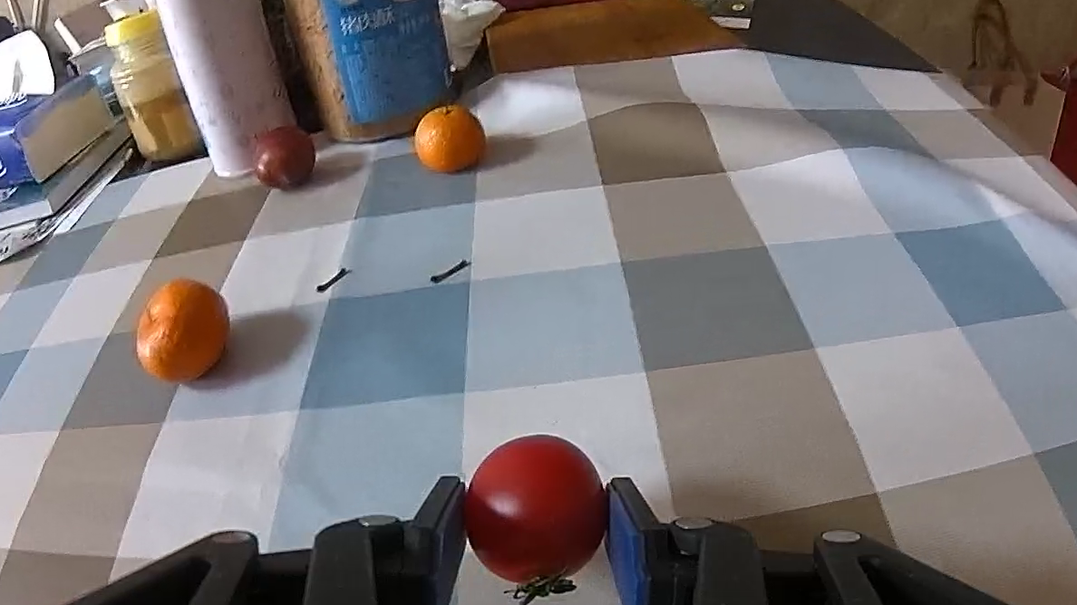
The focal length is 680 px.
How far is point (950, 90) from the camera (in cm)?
38.3
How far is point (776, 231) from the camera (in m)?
0.283
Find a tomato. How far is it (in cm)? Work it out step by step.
Location: (534, 508)
Endpoints: (522, 438), (547, 576)
Apparent size = √((547 - 522)² + (576 - 438)²) = 140 px
Real size ≈ 2.8 cm
Distance from the camera = focal length × real size / apparent size = 680 × 2.8 / 140 = 13.6 cm
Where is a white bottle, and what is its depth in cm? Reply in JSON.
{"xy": [207, 1], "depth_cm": 32.2}
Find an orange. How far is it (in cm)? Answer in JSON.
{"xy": [182, 332], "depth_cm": 23.8}
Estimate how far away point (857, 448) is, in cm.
19.6
